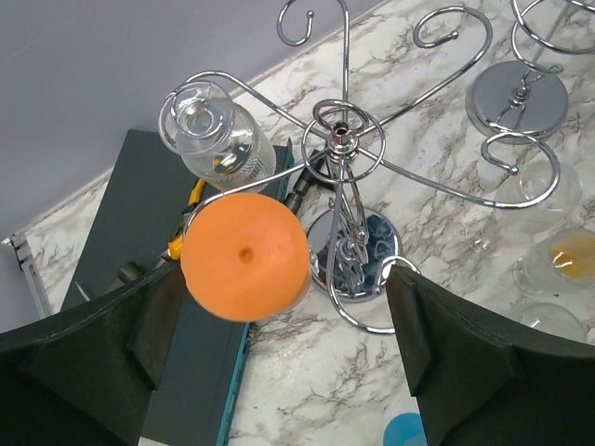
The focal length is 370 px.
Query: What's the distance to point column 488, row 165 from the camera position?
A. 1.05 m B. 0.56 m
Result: B.
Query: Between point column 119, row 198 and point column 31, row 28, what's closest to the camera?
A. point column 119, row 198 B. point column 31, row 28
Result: B.
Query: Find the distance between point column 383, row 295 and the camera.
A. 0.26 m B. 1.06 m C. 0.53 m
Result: C.
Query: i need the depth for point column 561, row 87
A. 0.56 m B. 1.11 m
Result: A.
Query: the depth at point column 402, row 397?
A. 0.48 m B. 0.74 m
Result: A.
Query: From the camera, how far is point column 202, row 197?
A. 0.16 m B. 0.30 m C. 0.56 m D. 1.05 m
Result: C.
